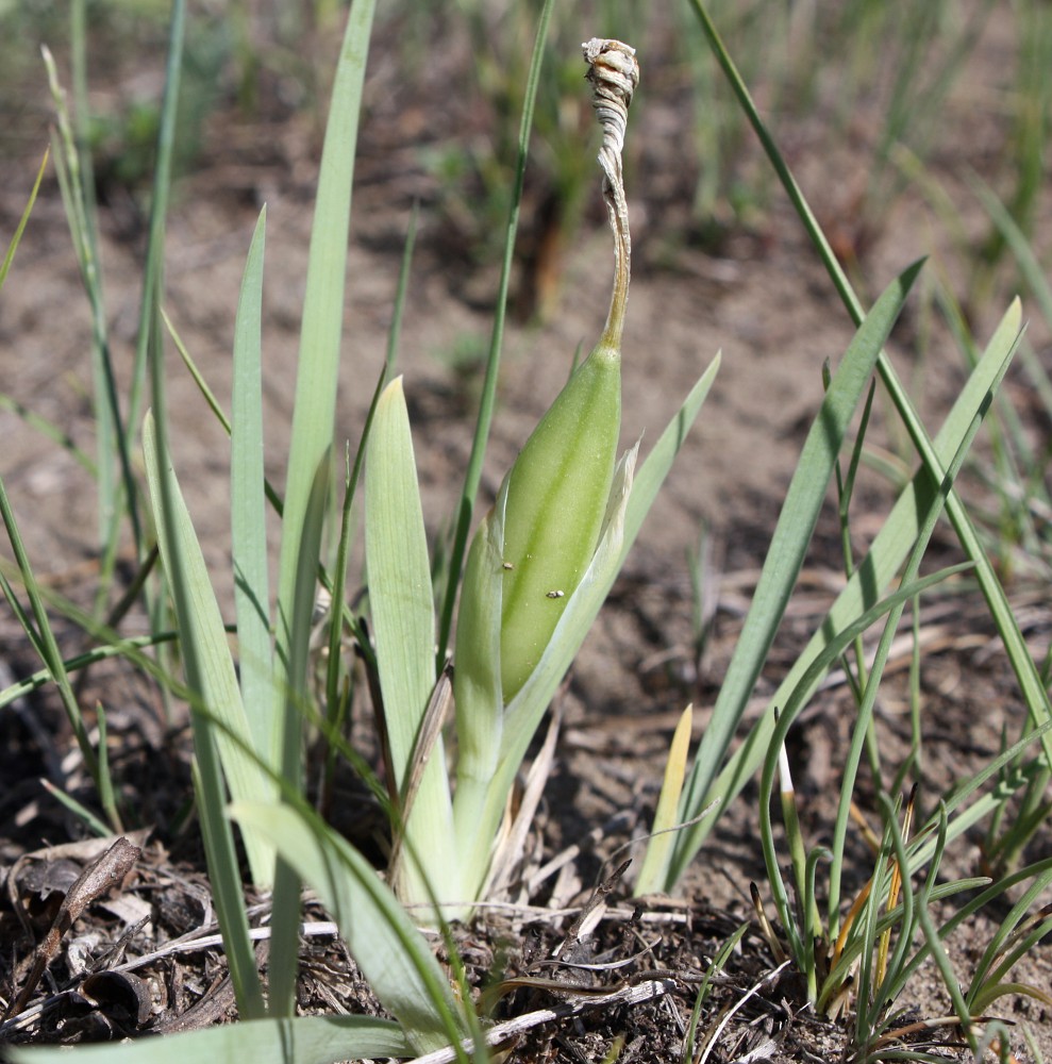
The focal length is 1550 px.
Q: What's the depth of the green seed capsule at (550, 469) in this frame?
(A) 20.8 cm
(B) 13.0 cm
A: A
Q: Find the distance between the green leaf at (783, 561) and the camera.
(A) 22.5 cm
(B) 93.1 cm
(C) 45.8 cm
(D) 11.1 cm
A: A
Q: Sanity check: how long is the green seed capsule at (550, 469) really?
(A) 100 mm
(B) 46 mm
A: A
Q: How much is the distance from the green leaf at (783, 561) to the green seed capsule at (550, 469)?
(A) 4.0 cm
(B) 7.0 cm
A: A
